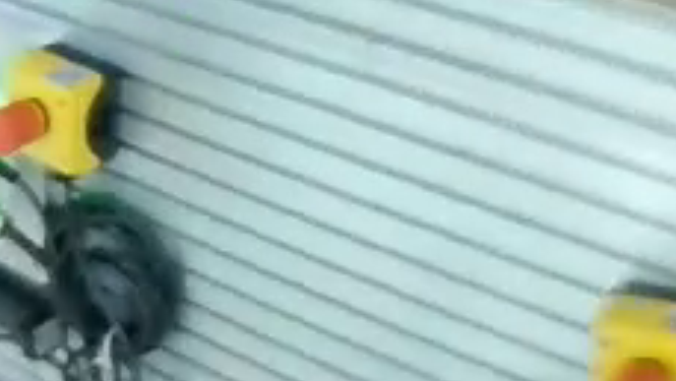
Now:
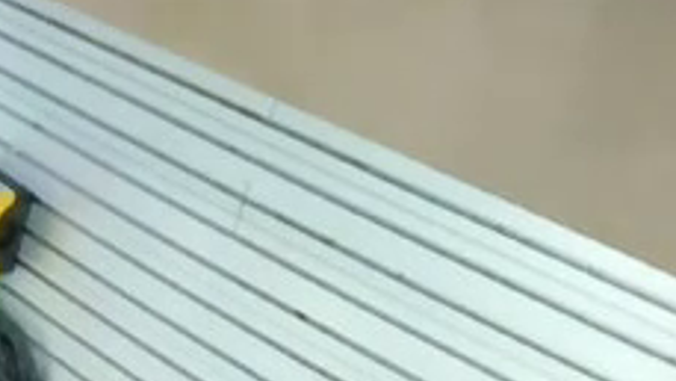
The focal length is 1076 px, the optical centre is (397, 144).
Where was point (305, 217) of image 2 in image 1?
[452, 45]
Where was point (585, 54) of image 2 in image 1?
out of view
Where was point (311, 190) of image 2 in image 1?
[454, 15]
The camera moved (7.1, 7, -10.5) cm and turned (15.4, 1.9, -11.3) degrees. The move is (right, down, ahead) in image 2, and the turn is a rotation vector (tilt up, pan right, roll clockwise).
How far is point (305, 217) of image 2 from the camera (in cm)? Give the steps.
In image 1: (452, 45)
Lens distortion: small
With the camera's turn undone = (452, 45) rotated by (-15.4, -1.9, 11.3) degrees = (406, 344)
Shift in y = 344 - 217 = 127 px
Pixels from centre = 344 - 144 = 200 px
Depth = (focal length * move down - pixels from centre * move ahead) / shift = (1076 * 7 - 200 * (-10.5)) / 127 = (7532 - (-2100)) / 127 = 9632 / 127 = 75.8 cm
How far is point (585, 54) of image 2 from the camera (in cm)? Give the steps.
In image 1: out of view, so can't triangulate
Depth: about 51.7 cm
